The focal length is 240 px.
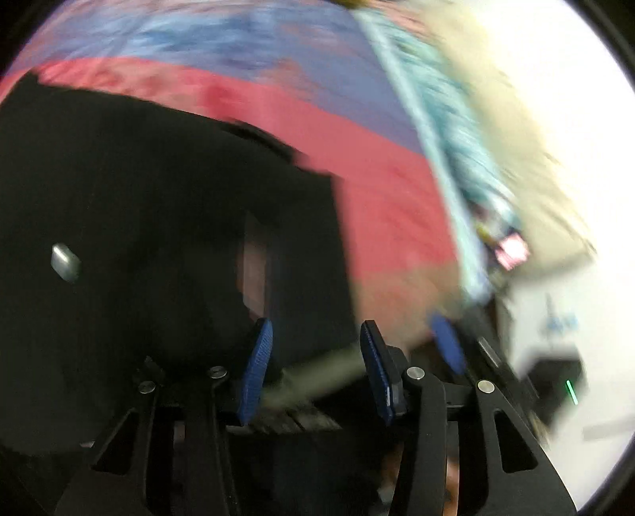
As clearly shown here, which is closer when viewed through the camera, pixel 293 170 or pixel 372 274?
pixel 293 170

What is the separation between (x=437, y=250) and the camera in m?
0.386

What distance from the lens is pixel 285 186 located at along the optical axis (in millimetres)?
193

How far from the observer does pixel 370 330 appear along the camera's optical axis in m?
0.101

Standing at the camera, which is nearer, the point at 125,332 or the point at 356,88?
the point at 125,332

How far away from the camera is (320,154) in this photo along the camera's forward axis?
25.6 cm

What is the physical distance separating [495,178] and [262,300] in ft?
2.230

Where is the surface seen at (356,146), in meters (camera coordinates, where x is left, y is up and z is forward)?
(-0.060, 0.159, 0.306)

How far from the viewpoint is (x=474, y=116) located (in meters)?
0.566

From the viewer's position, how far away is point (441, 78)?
1.835 feet

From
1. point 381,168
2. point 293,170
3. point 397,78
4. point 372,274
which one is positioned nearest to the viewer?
point 293,170

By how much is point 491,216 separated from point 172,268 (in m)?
0.741

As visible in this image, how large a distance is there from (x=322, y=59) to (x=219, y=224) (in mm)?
368

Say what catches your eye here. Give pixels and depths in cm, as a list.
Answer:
- black pants [139, 238]: 11.7 cm

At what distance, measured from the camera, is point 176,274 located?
0.130m

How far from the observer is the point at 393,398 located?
66 mm

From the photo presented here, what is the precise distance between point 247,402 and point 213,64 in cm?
29.8

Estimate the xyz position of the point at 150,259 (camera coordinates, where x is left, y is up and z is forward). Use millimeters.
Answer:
(96, 1, 120)
